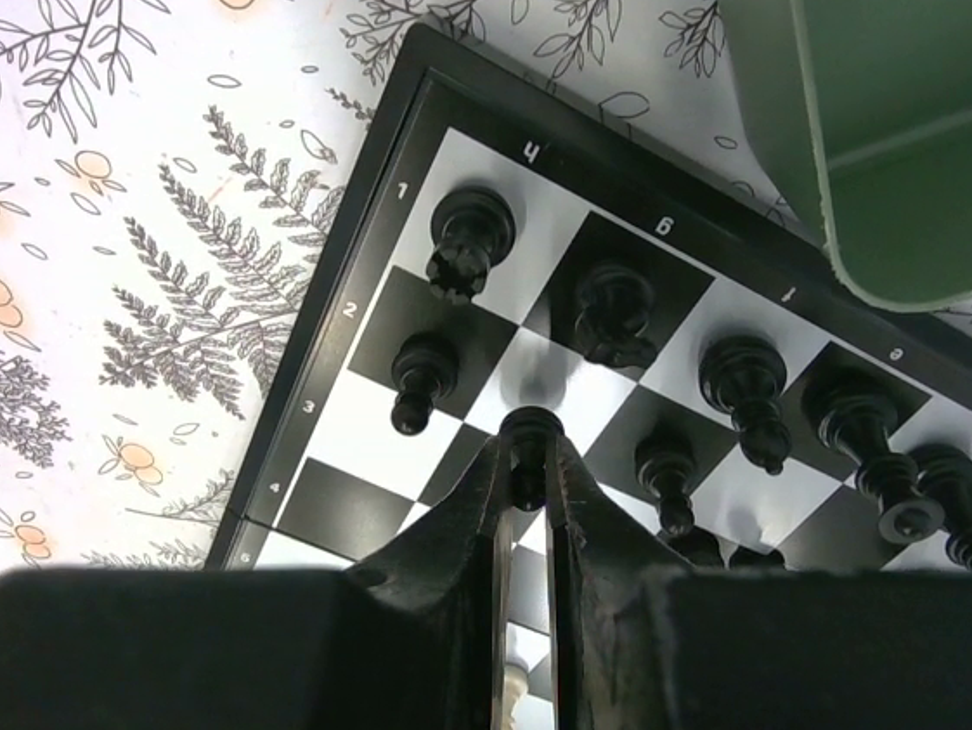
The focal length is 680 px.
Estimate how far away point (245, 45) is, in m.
0.14
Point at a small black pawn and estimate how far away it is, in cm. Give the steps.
Location: (425, 366)
Endpoints: (395, 385), (454, 385)
Size in the image = 454 - 395 = 59 px
True size ≈ 1.4 cm
Distance from the camera = focal length * true size / size in the image = 680 * 1.4 / 59 = 16.1 cm
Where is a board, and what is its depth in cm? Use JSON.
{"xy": [331, 482], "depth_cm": 18.5}
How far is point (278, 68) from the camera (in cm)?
14.4
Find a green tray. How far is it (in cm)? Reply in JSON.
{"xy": [910, 75], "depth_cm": 13.7}
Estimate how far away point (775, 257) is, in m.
0.14
